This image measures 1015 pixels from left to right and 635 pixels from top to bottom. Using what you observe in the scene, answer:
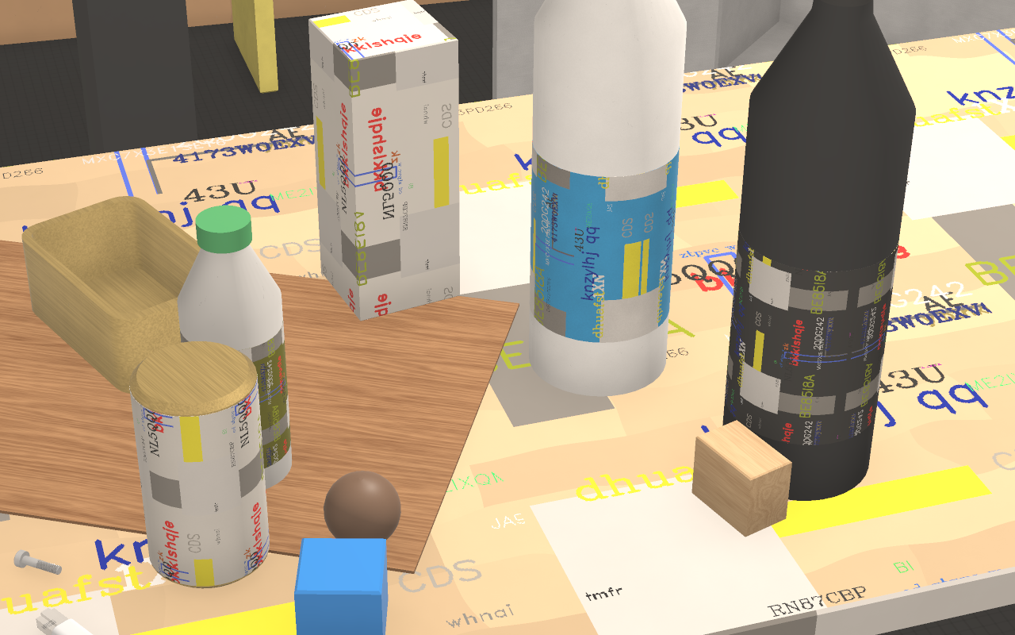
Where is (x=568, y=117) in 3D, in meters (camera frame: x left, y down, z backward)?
(-0.035, -0.115, -1.128)

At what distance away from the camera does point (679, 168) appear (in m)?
1.475

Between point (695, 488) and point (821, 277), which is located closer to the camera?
point (821, 277)

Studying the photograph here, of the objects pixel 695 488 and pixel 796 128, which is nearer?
pixel 796 128

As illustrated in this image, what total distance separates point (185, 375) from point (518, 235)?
16.43 inches

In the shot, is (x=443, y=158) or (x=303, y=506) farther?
(x=443, y=158)

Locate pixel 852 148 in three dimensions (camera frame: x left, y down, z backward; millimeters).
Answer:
(-178, -87, -1015)

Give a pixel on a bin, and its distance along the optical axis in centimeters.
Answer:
(120, 271), 133.5 centimeters

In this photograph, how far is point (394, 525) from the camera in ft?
3.554

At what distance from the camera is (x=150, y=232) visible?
1307mm

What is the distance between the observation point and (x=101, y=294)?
1311mm

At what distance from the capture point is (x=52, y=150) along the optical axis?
135.92 inches

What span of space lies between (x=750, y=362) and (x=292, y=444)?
279 mm

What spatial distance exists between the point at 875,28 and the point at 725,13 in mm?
1342

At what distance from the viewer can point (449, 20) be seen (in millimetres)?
3927

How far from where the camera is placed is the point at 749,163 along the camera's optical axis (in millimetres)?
1058

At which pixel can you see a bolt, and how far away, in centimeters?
(28, 560), 107.8 centimeters

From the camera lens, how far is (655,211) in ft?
3.826

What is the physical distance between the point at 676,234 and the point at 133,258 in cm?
37.8
